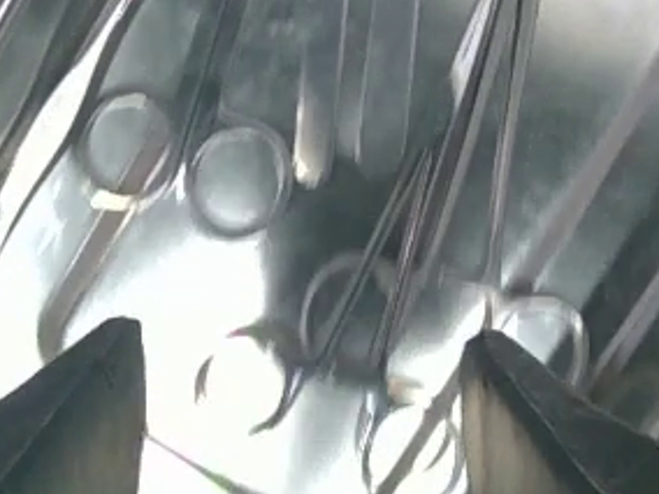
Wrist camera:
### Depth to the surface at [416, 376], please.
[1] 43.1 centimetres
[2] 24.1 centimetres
2

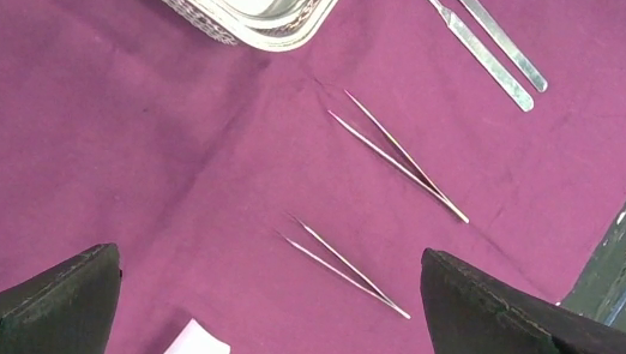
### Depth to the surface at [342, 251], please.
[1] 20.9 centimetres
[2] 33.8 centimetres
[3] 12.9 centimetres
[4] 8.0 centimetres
2

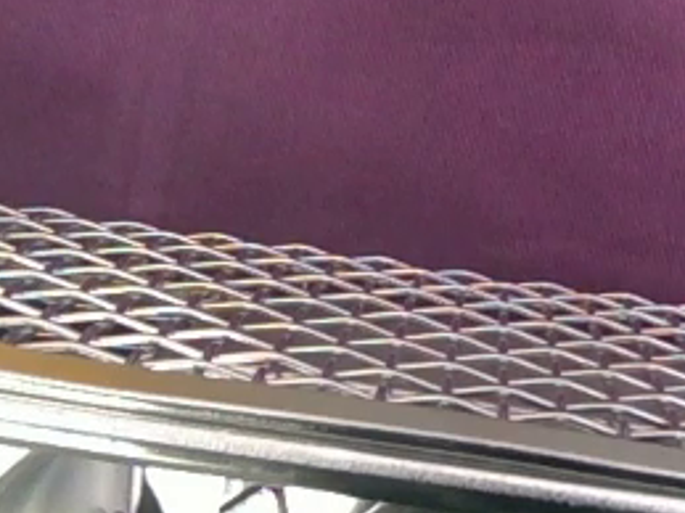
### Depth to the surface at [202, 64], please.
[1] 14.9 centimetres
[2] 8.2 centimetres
1

